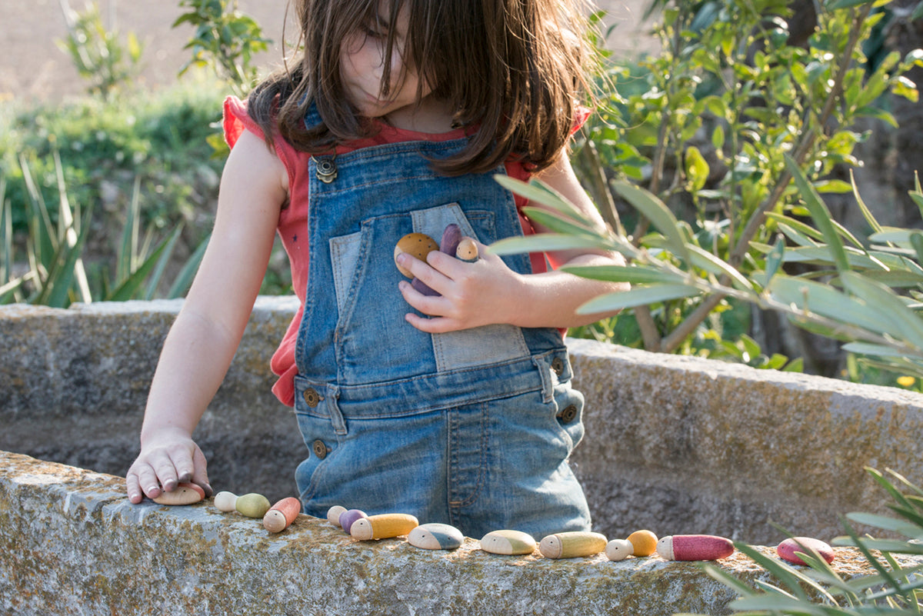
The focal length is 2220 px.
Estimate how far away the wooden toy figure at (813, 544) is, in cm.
168.6
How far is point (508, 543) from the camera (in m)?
1.69
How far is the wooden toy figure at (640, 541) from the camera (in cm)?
170.8
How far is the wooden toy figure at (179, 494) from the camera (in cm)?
176.8
